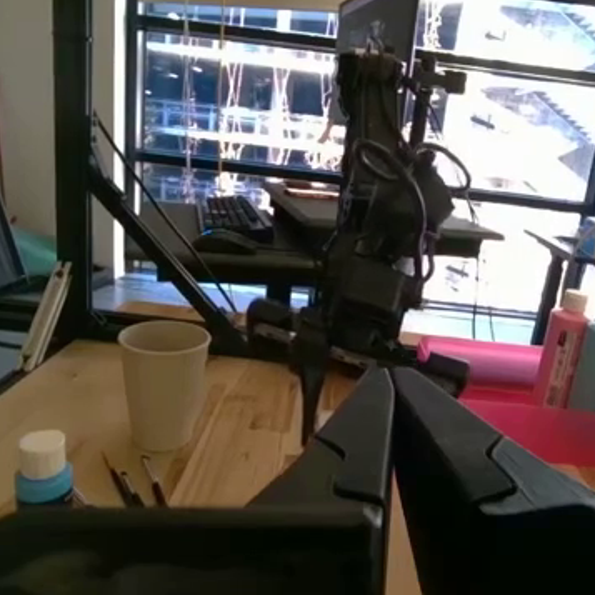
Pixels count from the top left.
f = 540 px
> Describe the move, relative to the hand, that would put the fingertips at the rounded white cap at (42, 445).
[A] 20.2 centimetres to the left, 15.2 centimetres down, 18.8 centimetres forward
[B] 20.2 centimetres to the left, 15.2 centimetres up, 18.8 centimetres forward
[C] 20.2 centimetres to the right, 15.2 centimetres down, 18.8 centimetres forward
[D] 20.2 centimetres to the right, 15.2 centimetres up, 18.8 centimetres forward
[A]
